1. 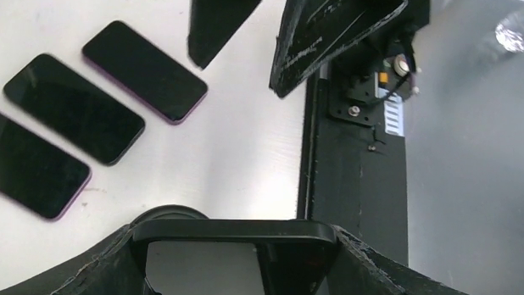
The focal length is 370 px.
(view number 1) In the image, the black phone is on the left.
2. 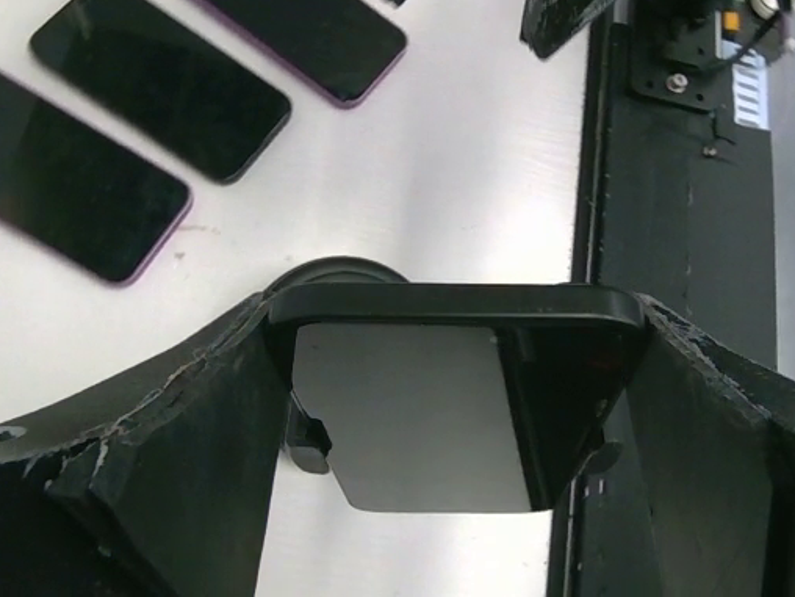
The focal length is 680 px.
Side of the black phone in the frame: left.
